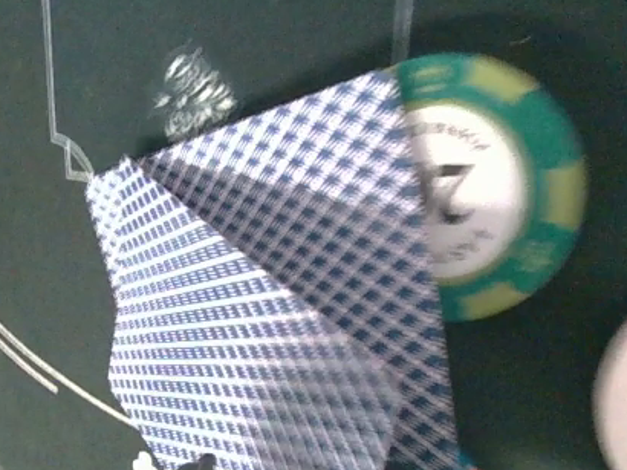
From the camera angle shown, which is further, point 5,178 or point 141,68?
point 5,178

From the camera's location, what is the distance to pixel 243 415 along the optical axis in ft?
0.37

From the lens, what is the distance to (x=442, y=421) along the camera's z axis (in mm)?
96

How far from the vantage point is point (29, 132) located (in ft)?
0.48

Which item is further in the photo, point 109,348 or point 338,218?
point 109,348

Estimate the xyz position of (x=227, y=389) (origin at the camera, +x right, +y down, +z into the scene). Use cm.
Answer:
(-1.7, 3.1, 11.6)

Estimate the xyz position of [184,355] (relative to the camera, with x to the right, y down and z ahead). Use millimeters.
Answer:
(-27, 26, 124)

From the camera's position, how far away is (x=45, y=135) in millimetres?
145

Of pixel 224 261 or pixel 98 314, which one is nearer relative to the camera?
pixel 224 261

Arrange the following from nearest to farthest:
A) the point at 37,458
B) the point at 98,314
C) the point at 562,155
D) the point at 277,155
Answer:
the point at 562,155 < the point at 277,155 < the point at 98,314 < the point at 37,458

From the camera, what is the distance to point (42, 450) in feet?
0.57

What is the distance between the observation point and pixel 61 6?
0.442ft

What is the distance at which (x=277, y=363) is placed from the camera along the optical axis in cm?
10.8

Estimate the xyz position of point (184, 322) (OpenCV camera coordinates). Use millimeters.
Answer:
(-27, 18, 123)

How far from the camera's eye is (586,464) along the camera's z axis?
9.8 cm

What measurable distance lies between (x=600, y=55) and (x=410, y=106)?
0.087 feet

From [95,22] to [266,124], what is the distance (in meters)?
0.05

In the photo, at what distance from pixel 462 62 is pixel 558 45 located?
15 millimetres

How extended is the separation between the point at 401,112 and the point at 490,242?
0.076 feet

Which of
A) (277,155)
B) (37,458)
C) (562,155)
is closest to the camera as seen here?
(562,155)

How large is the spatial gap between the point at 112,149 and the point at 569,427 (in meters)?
0.11

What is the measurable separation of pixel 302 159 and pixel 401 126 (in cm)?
2.0

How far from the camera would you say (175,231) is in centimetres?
12.1
